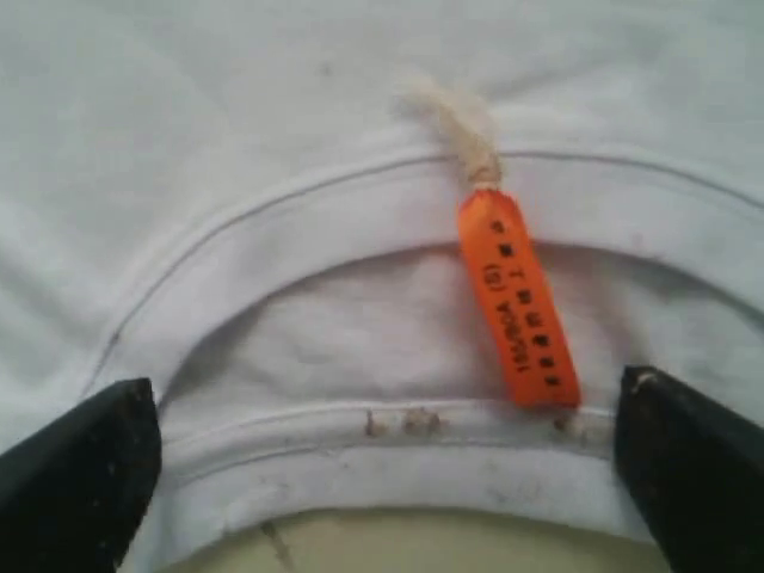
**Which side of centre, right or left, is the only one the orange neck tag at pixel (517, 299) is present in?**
Right.

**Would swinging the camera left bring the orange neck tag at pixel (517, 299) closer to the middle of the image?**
No.

